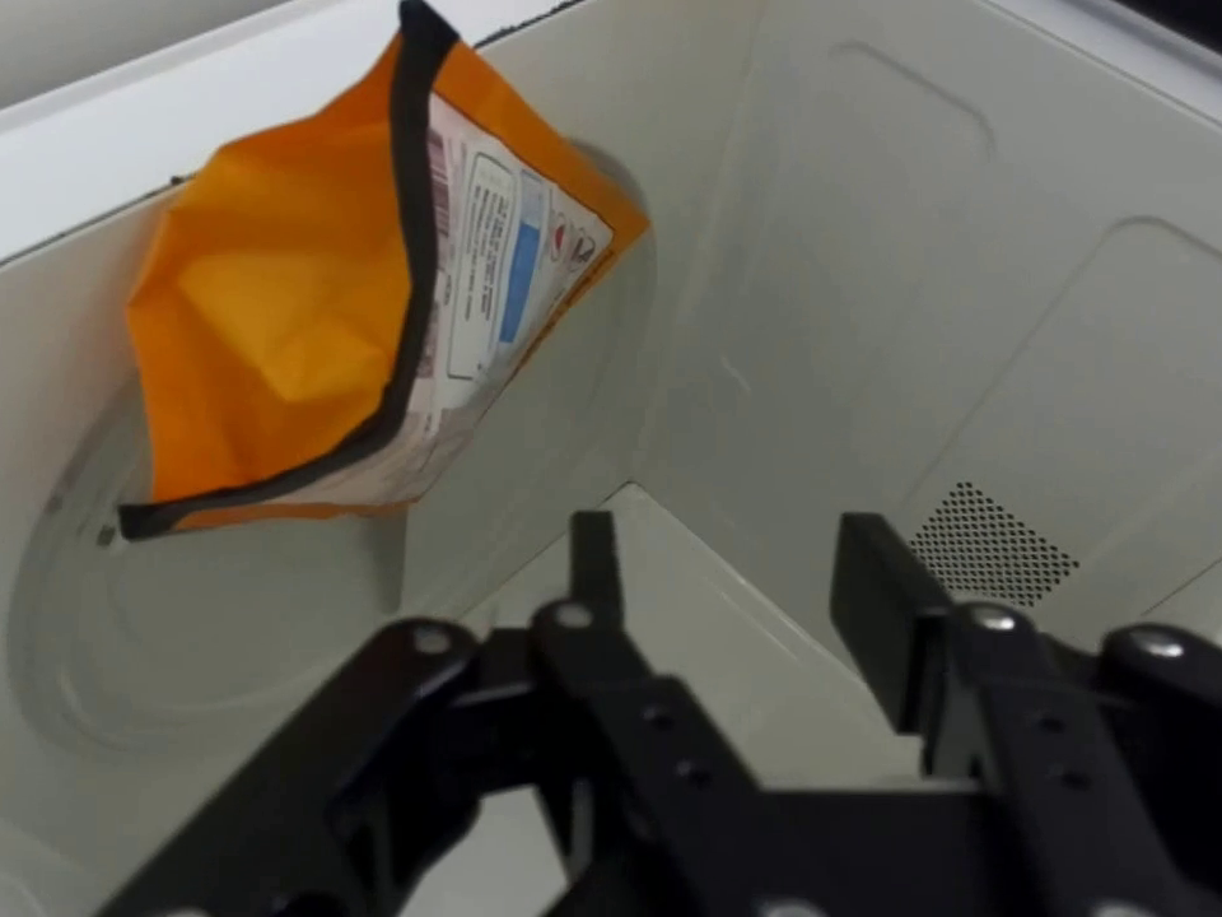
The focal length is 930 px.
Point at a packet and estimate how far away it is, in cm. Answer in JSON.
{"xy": [388, 233], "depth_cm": 21.4}
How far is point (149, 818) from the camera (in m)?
0.365
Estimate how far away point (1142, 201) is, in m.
0.275
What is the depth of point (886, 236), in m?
0.336
